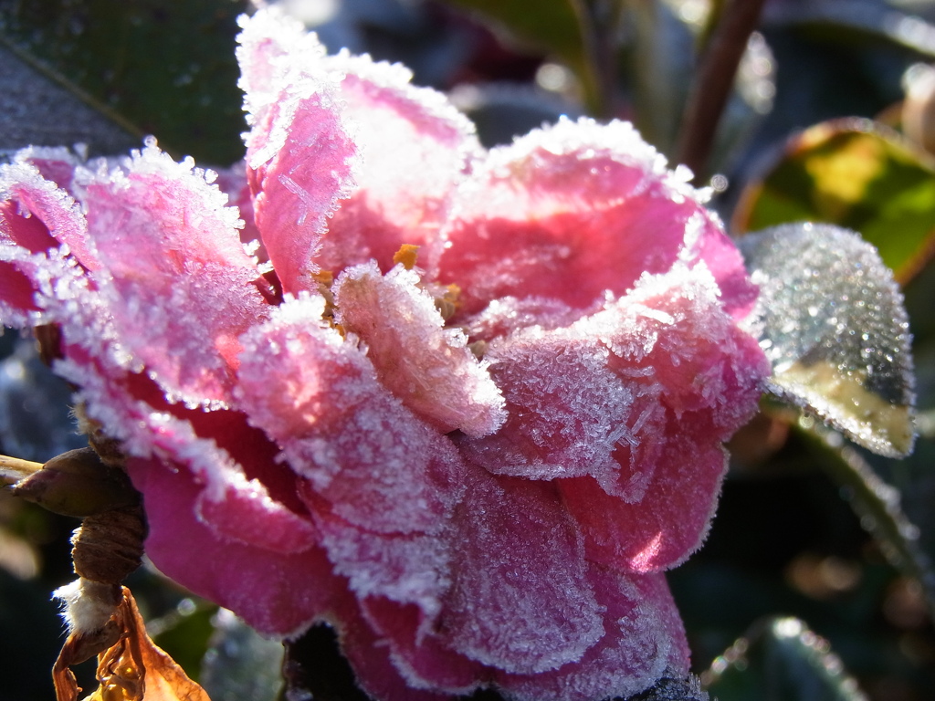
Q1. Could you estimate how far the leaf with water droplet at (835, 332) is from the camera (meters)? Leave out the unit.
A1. 0.139

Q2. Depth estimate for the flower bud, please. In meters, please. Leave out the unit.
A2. 0.119

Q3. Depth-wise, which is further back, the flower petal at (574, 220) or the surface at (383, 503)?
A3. flower petal at (574, 220)

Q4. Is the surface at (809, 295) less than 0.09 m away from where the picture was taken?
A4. no

